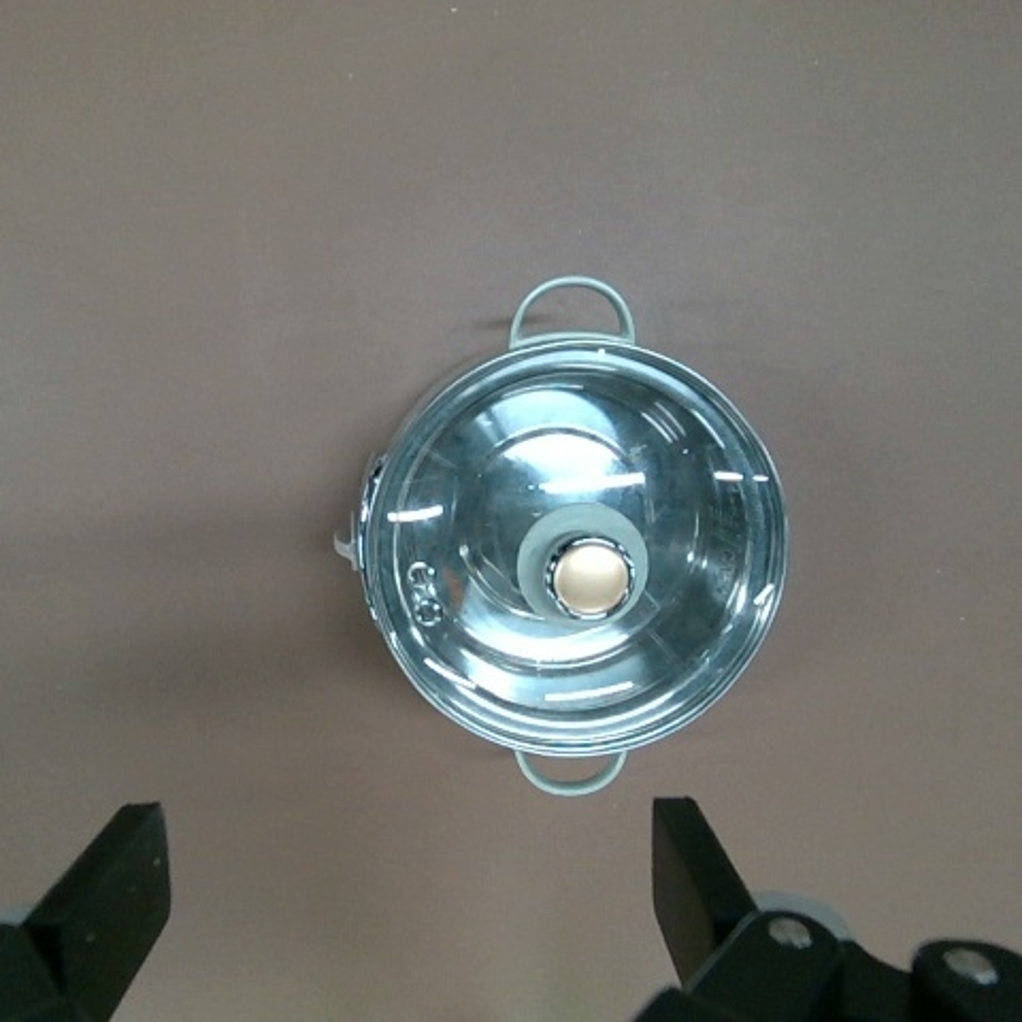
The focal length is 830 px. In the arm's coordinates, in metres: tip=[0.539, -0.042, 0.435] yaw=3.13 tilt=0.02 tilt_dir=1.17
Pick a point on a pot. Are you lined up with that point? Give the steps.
Pot: at (567, 541)
Where the gripper would land: (447, 529)
Error right in the picture ~ 0.063 m
Error up in the picture ~ 0.010 m
Picture right, in the arm's axes = (cos(yaw), sin(yaw)) = (cos(3.13), sin(3.13)) = (-1.000, 0.012)
Picture up, in the arm's axes = (-sin(yaw), cos(yaw)) = (-0.012, -1.000)
Move = error right * picture right + error up * picture up = 0.063 * (-1.000, 0.012) + 0.010 * (-0.012, -1.000) = (-0.063, -0.009) m
Target = tip + move = (0.539, -0.042) + (-0.063, -0.009) = (0.476, -0.051) m
Distance to move = sqrt((-0.063)**2 + (-0.009)**2) = 0.064 m
Lined up (within 0.02 m)? 0.064 >= 0.02, so no
